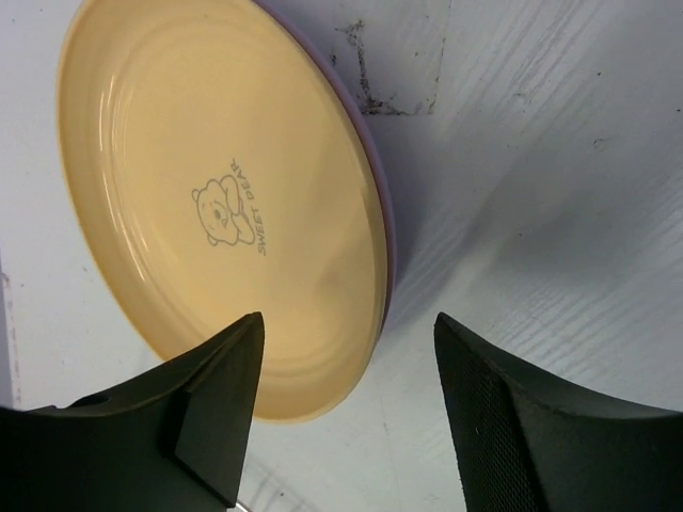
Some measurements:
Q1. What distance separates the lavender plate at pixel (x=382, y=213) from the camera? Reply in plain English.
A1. Seen from the camera, the lavender plate at pixel (x=382, y=213) lies at a depth of 134 mm.

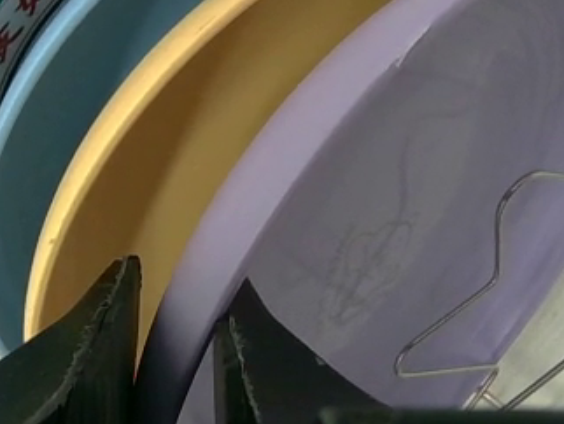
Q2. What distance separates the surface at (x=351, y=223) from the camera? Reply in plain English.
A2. Seen from the camera, the surface at (x=351, y=223) lies at a depth of 192 mm.

